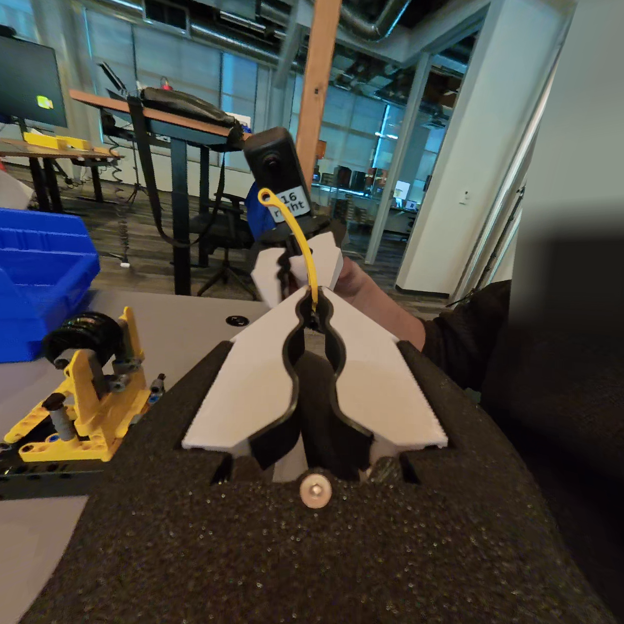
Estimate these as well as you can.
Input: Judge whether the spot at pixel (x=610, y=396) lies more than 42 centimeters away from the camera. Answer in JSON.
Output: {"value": false}
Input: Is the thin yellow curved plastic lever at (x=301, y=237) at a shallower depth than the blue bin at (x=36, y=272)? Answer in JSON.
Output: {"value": true}
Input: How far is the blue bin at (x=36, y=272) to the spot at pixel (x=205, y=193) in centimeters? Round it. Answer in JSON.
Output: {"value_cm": 220}
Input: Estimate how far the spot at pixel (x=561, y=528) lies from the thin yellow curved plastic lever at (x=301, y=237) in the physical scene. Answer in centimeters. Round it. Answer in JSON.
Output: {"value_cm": 29}
